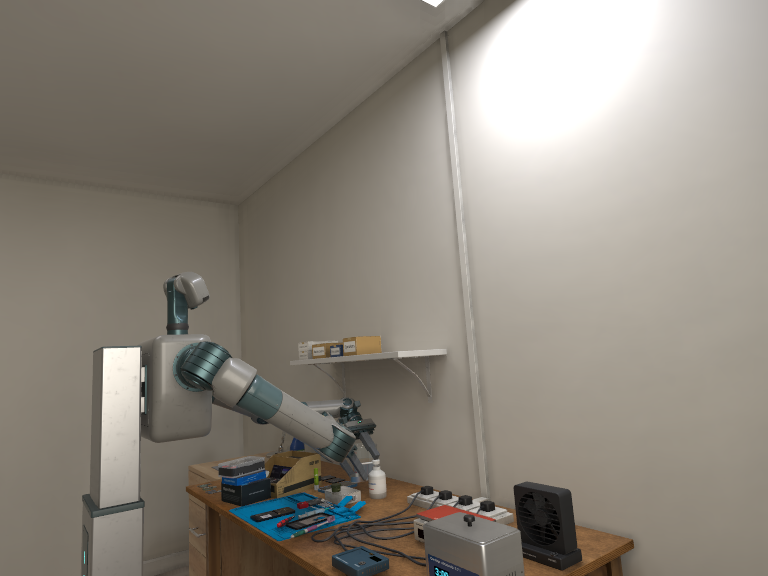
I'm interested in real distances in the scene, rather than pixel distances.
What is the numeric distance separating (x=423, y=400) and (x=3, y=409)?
2.52 metres

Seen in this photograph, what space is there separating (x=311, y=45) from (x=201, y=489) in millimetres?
1960

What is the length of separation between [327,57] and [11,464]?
9.366 feet

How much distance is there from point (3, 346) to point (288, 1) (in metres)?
2.60

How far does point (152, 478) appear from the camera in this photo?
323.0 centimetres

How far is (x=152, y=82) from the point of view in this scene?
2.18 m

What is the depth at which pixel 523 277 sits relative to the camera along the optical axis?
64.02 inches

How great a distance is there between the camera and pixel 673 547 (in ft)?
4.03

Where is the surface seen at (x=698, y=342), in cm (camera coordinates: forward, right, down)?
(119.7, 76.8, 13.3)

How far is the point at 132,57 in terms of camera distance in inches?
78.84

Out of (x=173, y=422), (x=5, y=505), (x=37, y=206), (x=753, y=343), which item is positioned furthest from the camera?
(x=37, y=206)

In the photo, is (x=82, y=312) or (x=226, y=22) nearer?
(x=226, y=22)

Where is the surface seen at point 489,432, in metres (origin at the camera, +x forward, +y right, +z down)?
(1.721, 0.370, 0.507)

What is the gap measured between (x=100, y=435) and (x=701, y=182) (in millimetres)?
1651

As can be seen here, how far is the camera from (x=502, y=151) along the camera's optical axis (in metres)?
1.72

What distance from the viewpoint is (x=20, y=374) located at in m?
2.91

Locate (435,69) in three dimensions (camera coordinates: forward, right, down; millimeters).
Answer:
(2020, 212, -900)

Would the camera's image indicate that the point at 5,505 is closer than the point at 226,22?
No

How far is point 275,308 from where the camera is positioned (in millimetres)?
3232

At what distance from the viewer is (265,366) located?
10.935ft

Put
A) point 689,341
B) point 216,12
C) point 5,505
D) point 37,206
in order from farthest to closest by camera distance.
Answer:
point 37,206, point 5,505, point 216,12, point 689,341

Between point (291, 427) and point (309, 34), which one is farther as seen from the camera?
point (309, 34)

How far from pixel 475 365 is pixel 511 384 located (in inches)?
6.25
